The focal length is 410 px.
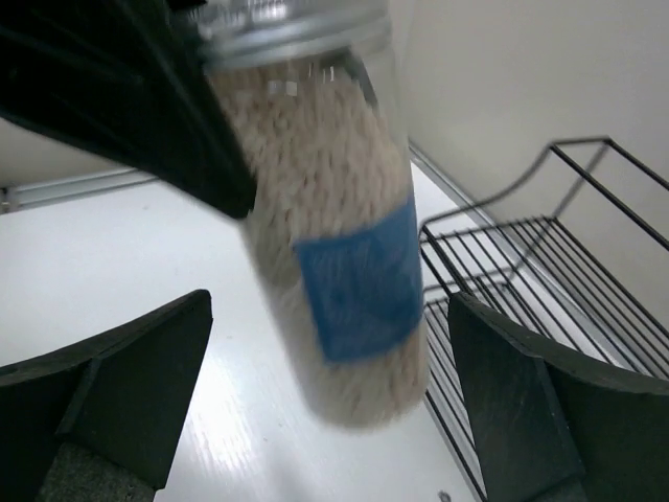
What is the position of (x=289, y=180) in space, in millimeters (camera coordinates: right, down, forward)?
(-14, -17, 104)

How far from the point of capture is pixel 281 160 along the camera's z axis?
10.1 cm

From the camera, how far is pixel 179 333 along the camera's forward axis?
0.121m

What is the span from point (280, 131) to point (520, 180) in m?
0.617

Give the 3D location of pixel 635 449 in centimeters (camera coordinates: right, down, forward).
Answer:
(4.0, 2.7, 5.5)

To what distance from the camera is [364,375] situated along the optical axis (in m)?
0.142

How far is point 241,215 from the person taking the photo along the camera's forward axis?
0.361 ft

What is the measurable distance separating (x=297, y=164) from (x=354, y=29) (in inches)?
1.32

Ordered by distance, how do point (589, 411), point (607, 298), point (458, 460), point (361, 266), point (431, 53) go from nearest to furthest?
point (589, 411) → point (361, 266) → point (458, 460) → point (607, 298) → point (431, 53)

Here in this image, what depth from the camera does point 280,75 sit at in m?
0.093

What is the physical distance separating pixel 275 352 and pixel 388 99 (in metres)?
0.391

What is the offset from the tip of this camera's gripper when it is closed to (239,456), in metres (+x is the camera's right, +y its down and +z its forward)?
(-0.090, 0.174, 0.229)

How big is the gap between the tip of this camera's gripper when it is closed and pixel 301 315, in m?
0.023

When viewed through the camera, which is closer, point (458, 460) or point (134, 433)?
point (134, 433)

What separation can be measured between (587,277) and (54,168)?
2.629ft

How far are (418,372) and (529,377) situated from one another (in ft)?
0.253

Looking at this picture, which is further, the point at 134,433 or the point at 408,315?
the point at 408,315

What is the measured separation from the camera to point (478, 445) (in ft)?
0.379

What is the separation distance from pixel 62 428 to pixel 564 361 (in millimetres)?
96

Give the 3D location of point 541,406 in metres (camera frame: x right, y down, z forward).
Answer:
(0.038, 0.030, 0.078)

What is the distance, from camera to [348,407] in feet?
0.492

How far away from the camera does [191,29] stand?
0.093m

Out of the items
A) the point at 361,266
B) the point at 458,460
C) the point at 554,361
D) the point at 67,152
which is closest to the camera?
the point at 554,361

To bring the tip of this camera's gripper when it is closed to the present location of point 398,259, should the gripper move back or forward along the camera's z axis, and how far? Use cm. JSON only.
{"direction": "back", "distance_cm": 2.2}

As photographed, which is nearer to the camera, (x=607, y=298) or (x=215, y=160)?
(x=215, y=160)

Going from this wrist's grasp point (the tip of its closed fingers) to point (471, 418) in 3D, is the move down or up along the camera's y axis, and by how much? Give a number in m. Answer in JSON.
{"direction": "down", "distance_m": 0.031}

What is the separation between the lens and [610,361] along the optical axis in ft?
1.704
